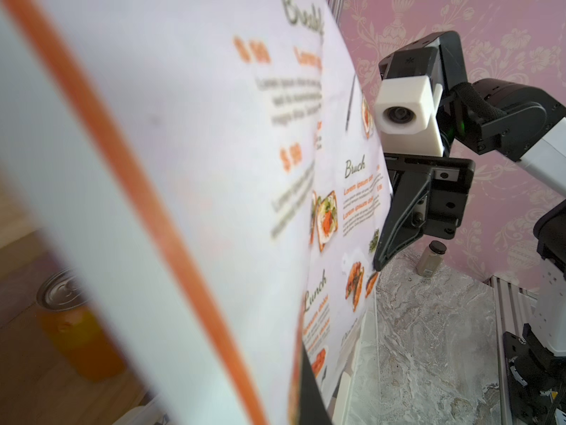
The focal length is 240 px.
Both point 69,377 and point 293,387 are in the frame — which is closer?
point 293,387

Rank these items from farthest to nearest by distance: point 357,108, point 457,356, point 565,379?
1. point 457,356
2. point 565,379
3. point 357,108

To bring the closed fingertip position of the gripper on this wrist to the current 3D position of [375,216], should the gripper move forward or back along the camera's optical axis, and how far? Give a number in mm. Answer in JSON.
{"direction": "forward", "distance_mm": 73}

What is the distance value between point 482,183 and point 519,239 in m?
0.19

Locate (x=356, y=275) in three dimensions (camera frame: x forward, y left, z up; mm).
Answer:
(158, -50, -39)

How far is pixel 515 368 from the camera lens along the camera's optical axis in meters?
0.52

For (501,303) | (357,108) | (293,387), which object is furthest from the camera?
(501,303)

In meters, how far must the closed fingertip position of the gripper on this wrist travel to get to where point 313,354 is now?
0.04

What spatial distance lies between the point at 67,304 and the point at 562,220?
61.2 centimetres

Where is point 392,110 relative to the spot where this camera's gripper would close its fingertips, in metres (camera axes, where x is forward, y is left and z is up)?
(0.068, -0.075, 0.116)

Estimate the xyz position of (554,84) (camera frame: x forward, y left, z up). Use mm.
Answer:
(532, -636, 280)

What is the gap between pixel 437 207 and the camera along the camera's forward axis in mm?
211

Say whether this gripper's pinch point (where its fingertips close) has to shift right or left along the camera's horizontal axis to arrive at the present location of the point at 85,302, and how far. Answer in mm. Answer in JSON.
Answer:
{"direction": "left", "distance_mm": 175}

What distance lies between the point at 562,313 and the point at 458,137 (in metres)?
0.36

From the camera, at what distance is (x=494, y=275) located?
2.512 feet

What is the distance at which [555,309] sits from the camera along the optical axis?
15.15 inches

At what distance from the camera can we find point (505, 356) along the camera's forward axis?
0.55m

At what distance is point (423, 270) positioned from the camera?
2.370ft

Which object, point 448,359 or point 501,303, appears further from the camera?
point 501,303

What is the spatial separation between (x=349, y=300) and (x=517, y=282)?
927mm

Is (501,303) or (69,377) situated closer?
(69,377)

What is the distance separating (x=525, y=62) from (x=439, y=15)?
231mm

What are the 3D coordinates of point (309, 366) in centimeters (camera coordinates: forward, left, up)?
(7.5, -0.8, -4.5)

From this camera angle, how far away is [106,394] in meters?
0.26

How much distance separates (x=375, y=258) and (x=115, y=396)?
0.30m

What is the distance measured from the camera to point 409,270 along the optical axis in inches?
29.36

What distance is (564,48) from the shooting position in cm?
50.3
